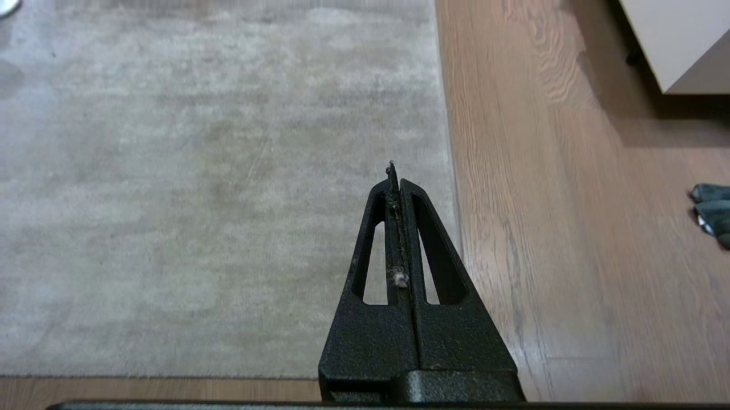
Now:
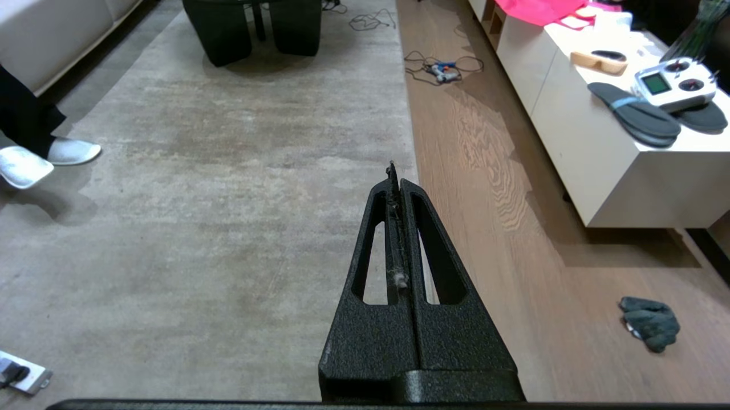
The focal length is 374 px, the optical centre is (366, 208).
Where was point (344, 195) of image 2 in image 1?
[341, 56]
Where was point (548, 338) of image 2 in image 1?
[597, 233]
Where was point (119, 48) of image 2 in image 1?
out of view
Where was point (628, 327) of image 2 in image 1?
[699, 220]
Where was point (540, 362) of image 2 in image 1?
[585, 261]
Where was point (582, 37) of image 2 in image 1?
out of view
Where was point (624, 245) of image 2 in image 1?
[702, 120]
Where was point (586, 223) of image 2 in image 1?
[664, 89]
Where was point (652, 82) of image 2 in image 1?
out of view
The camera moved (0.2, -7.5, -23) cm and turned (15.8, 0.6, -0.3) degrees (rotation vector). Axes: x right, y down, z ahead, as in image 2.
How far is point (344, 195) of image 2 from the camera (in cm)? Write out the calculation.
Same point in image 1: (341, 56)
Lens distortion: small
With the camera's turn undone = (341, 56) rotated by (-15.8, -0.6, 0.3) degrees = (339, 166)
Disparity in y = 166 - 195 = -29 px
Pixels from centre = 166 - 208 = -42 px
Depth = (focal length * move down - pixels from centre * move ahead) / disparity = (374 * (-7.5) - (-42) * (-23)) / (-29) = (-2805 - 966) / (-29) = -3771 / (-29) = 130.0 cm
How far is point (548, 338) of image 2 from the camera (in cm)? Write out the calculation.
Same point in image 1: (597, 233)
Lens distortion: small
With the camera's turn undone = (597, 233) rotated by (-15.8, -0.6, 0.3) degrees = (605, 342)
Disparity in x = 605 - 548 = 57 px
Pixels from centre = 605 - 366 = 239 px
Depth = (focal length * move right - pixels from centre * move ahead) / disparity = (374 * 0.2 - 239 * (-23)) / 57 = (74.8 - (-5497)) / 57 = 5571.8 / 57 = 97.8 cm
